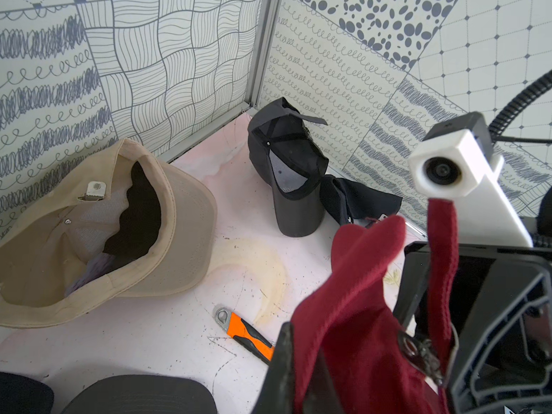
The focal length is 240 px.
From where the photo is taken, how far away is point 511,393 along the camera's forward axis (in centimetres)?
11.1

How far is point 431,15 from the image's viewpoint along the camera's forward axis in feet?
1.316

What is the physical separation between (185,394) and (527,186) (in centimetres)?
72.8

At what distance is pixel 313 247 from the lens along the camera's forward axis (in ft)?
1.645

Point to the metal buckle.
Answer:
(418, 352)

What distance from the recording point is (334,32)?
1.667 feet

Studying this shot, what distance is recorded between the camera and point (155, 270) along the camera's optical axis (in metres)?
0.362

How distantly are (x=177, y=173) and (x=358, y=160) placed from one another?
19.08 inches

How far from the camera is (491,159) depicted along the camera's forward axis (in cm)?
13.4

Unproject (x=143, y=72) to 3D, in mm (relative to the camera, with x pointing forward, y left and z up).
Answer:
(390, 204, 198)

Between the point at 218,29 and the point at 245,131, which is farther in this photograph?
the point at 245,131

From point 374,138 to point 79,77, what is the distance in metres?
0.576

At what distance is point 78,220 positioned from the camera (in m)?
0.395

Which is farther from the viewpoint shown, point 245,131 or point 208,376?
point 245,131

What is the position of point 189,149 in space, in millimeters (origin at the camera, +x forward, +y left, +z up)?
(568, 195, 126)

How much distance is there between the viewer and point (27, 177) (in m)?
0.341

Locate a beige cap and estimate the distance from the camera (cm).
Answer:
(167, 229), 39.2 cm

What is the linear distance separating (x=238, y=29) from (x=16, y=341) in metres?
0.598

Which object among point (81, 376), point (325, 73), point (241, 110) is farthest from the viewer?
point (241, 110)
